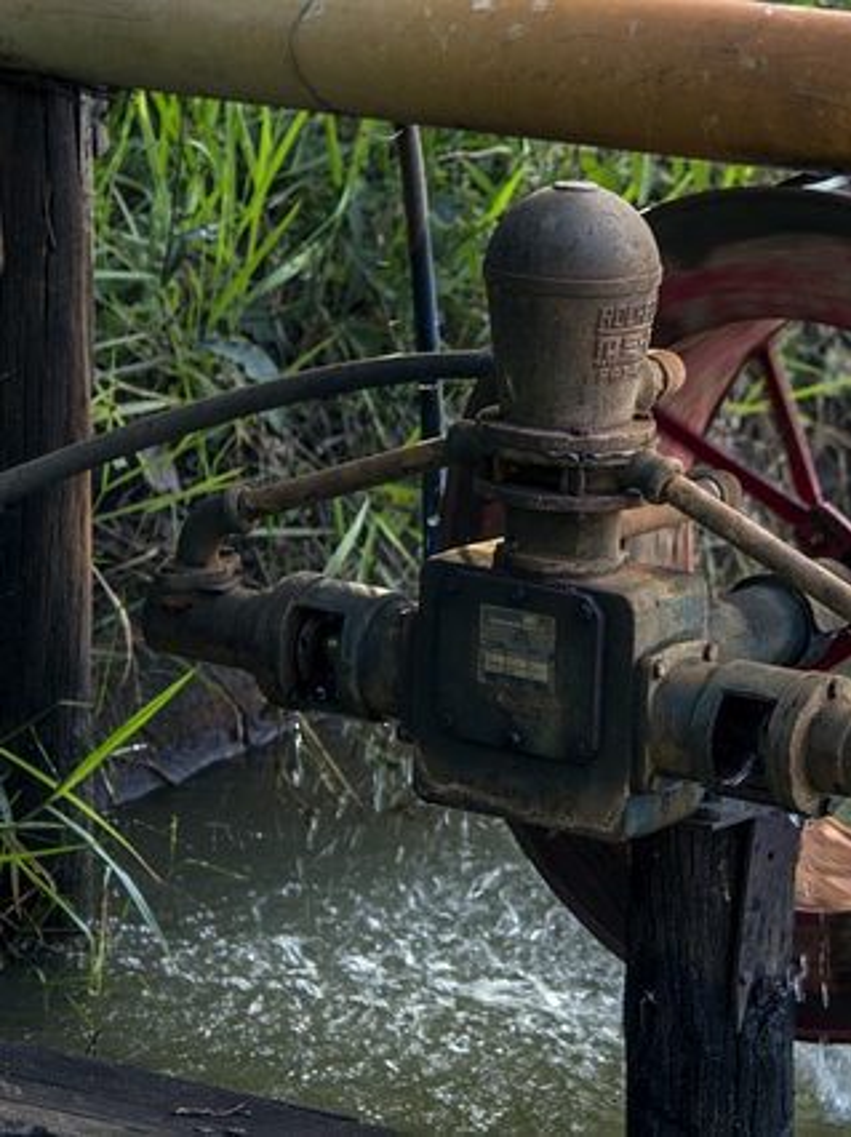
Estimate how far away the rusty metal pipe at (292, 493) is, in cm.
630.1
